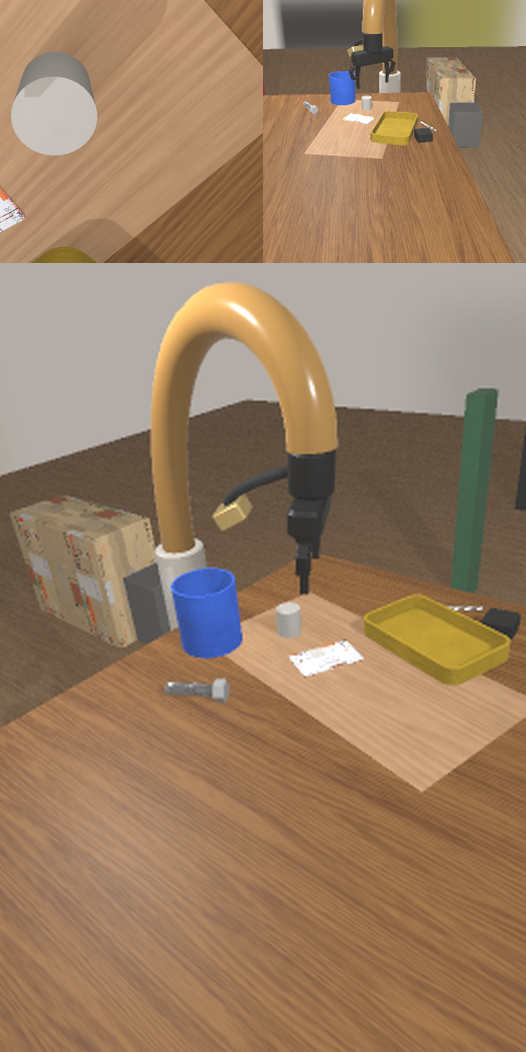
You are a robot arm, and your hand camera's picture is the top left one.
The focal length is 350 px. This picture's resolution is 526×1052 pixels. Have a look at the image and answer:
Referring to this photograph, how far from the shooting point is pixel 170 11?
166 mm

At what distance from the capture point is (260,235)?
9.43 inches

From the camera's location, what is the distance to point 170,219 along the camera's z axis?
22.2cm

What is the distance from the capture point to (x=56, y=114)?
0.136 metres

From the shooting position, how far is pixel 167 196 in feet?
0.697

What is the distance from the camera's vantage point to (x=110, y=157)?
0.194 meters

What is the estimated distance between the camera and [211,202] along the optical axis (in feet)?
0.725

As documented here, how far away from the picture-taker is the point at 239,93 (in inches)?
7.51

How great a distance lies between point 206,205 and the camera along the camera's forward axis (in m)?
0.221
